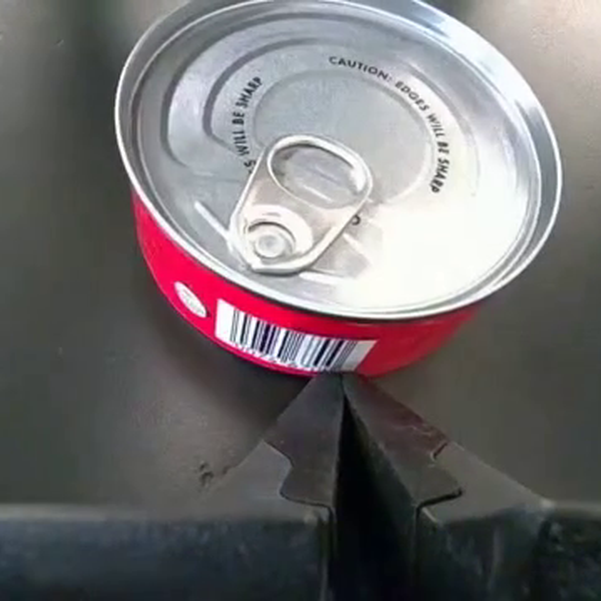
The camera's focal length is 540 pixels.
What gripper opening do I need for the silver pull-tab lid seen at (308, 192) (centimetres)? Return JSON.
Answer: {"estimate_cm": 2}
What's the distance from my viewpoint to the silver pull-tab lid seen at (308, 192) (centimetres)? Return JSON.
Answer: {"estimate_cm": 10}
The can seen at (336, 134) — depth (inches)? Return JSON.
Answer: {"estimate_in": 4}
